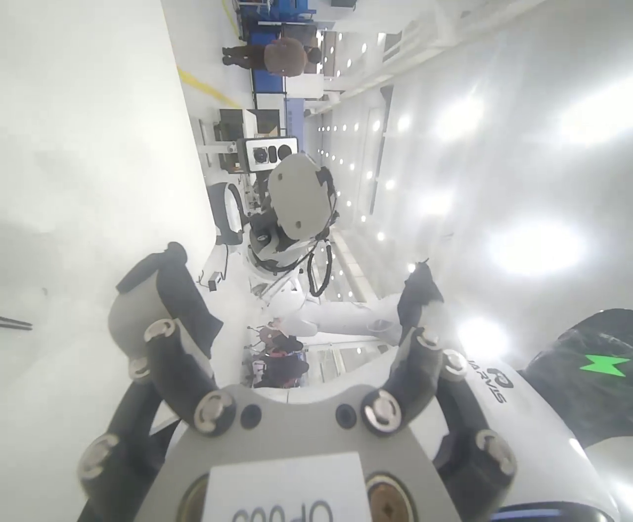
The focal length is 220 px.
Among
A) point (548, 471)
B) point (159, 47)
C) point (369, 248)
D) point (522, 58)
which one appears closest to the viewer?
point (548, 471)

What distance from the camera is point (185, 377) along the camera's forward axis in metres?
0.071

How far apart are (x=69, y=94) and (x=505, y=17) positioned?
4226 mm

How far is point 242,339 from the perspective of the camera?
3324 mm

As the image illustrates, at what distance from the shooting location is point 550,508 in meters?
0.200

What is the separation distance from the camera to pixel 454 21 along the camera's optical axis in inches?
114.35

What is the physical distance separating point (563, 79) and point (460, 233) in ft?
5.825

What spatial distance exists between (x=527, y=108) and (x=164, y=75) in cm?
334.8

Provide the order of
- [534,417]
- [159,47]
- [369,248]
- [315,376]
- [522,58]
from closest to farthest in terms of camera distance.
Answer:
[534,417]
[159,47]
[522,58]
[315,376]
[369,248]

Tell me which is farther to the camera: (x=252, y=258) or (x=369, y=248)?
(x=369, y=248)

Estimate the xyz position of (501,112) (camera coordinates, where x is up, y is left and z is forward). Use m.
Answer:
(1.673, -2.244, 2.515)

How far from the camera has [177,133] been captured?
0.465 metres

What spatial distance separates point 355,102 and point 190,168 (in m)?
7.115

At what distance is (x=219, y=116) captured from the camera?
9.498 ft

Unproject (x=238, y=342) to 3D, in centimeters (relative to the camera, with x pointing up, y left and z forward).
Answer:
(-118.6, 94.0, 314.2)

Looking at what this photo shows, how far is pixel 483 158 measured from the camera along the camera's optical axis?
9.073ft

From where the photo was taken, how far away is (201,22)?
2.473 metres

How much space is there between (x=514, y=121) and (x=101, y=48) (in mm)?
3493

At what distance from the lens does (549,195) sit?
2.100 meters

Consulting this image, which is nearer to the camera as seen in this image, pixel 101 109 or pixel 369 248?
pixel 101 109

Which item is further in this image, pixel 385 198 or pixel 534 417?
pixel 385 198

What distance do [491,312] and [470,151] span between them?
2.195m

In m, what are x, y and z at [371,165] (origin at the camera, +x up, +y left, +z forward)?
(2.501, -1.790, 5.873)
